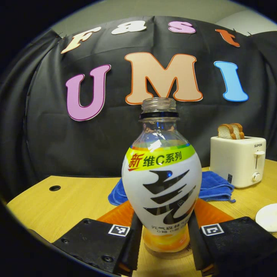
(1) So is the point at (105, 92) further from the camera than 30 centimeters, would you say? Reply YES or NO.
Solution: YES
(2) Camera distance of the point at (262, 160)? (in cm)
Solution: around 24.3 centimeters
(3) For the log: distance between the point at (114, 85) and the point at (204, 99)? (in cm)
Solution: around 50.4 centimeters
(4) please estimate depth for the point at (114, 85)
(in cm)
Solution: around 61.0 centimeters
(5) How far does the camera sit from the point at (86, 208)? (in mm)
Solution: around 287 millimeters
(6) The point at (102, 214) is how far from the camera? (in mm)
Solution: around 260 millimeters
